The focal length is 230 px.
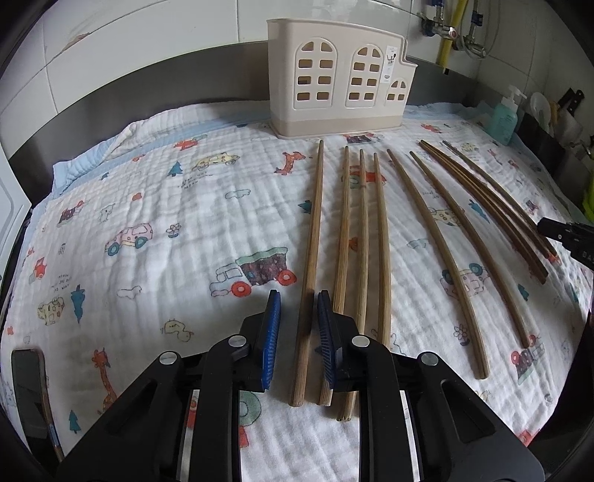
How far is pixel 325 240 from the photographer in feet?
0.52

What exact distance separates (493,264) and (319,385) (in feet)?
0.55

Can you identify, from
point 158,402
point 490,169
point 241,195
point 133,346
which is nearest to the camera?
point 158,402

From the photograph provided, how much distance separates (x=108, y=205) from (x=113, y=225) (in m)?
0.04

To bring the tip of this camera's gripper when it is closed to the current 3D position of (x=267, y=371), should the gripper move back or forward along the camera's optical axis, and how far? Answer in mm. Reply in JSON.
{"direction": "back", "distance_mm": 63}

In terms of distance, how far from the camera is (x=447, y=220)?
0.572ft

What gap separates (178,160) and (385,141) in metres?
0.25

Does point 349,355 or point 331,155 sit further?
point 331,155

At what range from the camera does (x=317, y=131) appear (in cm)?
24.8

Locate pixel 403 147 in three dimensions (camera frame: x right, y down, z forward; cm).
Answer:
(13.0, -11.7, 25.1)

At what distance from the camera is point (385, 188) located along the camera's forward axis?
0.644ft

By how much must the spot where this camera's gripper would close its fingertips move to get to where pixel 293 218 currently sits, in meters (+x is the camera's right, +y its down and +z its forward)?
(-0.005, -0.050, 0.038)

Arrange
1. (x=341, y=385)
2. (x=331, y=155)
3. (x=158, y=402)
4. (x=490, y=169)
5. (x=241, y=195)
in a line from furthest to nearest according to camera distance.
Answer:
(x=490, y=169), (x=331, y=155), (x=241, y=195), (x=341, y=385), (x=158, y=402)

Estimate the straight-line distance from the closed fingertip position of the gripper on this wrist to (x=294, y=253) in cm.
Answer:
3.3

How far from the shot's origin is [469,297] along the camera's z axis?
0.420 ft

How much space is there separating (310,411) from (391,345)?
0.189 feet

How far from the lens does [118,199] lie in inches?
7.16

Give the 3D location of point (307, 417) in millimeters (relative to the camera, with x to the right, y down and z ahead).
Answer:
(4, 88, 88)

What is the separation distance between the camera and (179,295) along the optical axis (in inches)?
4.98

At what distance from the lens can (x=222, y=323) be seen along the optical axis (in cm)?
11.8

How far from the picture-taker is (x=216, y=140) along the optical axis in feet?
0.80

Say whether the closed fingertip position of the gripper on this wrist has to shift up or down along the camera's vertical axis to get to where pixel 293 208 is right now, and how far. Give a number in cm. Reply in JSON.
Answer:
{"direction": "up", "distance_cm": 5.9}

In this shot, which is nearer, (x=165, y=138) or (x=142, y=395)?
(x=142, y=395)

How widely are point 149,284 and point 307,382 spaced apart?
0.12 m

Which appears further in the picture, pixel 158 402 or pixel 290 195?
pixel 290 195

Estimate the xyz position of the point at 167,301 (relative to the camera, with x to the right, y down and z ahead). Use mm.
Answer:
(-83, 39, 123)

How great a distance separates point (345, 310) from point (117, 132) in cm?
39.0
